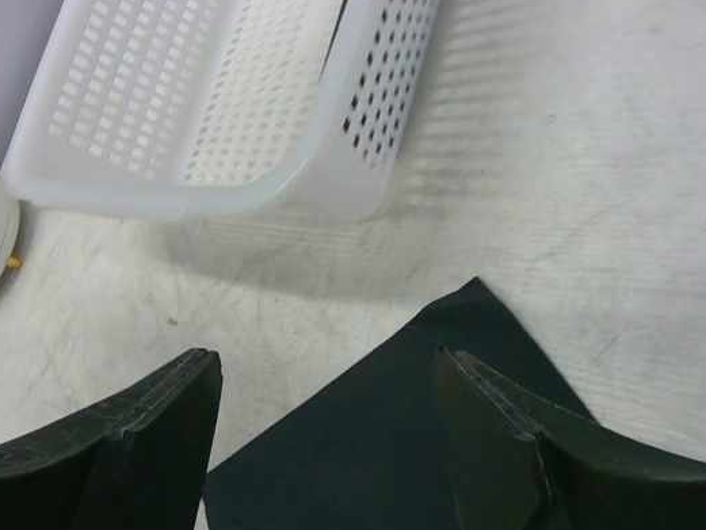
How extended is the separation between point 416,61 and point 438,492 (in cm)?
21.9

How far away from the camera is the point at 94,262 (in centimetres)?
43.6

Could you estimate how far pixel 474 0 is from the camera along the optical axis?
0.310 m

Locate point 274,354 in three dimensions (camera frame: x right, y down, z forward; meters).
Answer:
(-0.045, 0.052, 0.304)

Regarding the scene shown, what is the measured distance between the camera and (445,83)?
302 mm

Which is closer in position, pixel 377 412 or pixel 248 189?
pixel 248 189

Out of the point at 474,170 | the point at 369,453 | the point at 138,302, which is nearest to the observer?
the point at 369,453

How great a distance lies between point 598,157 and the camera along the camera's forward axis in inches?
9.59

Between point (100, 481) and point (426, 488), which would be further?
point (426, 488)

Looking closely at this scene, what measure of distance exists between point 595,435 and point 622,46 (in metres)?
0.231

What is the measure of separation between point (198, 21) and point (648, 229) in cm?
35.4

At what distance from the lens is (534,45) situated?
280 mm

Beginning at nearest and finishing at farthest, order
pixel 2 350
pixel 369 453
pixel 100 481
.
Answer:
pixel 100 481 < pixel 369 453 < pixel 2 350

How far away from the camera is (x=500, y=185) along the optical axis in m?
0.264

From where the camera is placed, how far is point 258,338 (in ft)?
1.030

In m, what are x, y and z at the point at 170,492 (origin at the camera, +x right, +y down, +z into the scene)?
(-0.037, 0.046, 0.103)

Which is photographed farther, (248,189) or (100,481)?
(248,189)

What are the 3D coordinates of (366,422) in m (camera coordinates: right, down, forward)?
(0.007, 0.077, 0.258)

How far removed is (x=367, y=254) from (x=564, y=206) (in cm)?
10.1

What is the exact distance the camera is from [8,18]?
24.79 inches

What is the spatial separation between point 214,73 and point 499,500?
0.397 meters

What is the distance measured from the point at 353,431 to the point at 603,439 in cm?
19.2

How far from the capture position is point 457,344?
0.813 feet
